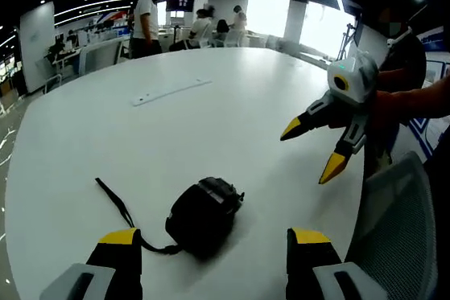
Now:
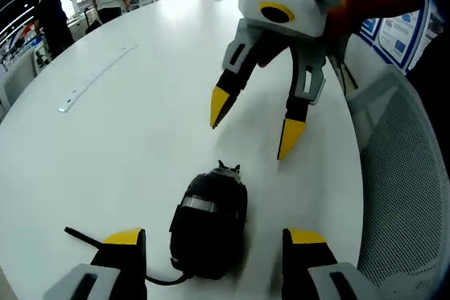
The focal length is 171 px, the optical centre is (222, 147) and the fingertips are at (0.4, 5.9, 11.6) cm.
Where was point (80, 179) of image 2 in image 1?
[128, 155]
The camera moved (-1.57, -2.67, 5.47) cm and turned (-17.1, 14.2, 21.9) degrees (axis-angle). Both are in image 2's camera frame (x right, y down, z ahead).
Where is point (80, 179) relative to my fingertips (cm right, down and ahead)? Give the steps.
Same point in image 1: (128, 155)
Lens distortion: too large to triangulate
Depth by eye ≈ 20.1 cm
Right of the camera ≈ -22.7 cm
Down from the camera ≈ 5.1 cm
From the fingertips = (right, down, depth) - fingertips = (-22.7, 5.1, 20.1) - (0.4, 5.9, 11.6) = (-23.1, -0.8, 8.5) cm
Would the fingertips close on that exact spot? no
